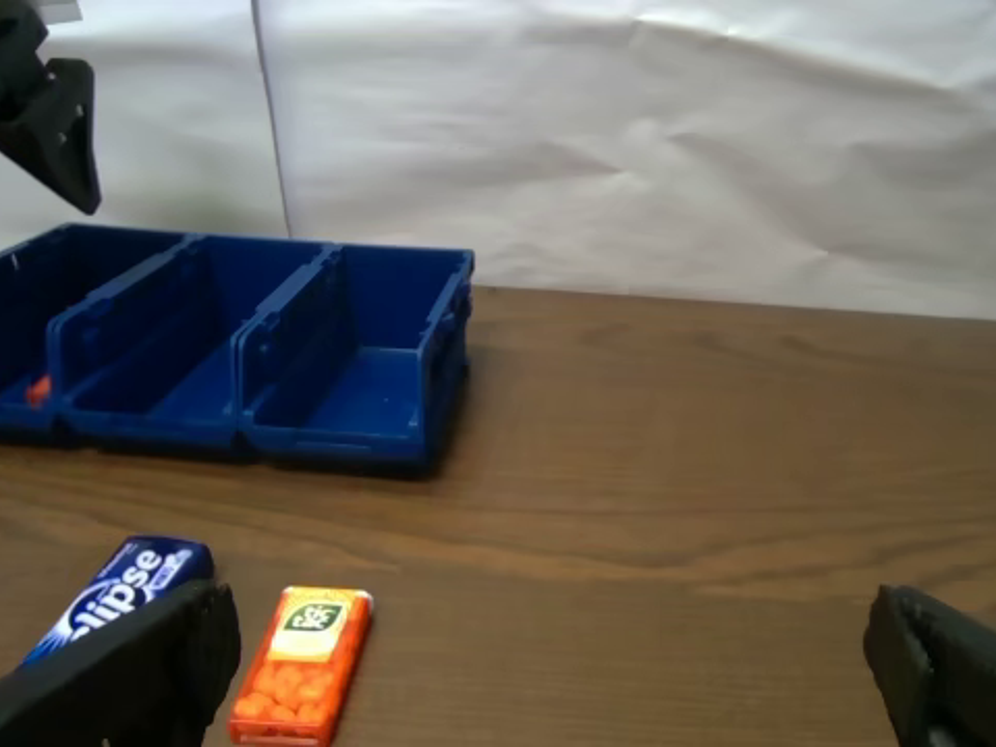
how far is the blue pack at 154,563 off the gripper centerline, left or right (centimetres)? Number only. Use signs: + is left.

17.4

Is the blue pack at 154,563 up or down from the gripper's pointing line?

down

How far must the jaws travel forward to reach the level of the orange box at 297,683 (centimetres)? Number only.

9.4

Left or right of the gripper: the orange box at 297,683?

left

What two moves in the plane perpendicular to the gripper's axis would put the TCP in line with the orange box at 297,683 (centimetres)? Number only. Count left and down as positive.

[10.0, 14.6]

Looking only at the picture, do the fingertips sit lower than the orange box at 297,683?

no

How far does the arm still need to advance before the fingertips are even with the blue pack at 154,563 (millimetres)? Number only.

139

